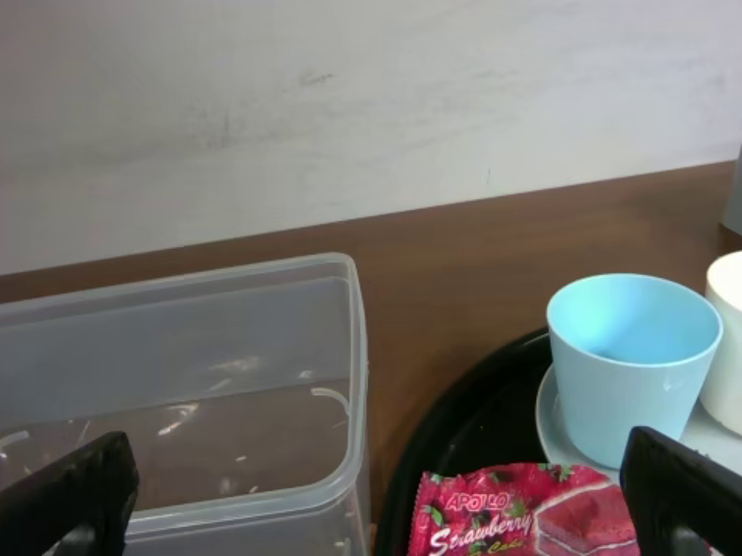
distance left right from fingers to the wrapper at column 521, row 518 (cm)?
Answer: 6.5 cm to the right.
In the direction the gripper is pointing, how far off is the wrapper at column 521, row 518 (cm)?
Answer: 8.9 cm.
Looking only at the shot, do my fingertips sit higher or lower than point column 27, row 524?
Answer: Higher.
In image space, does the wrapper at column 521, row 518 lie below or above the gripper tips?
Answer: Below.
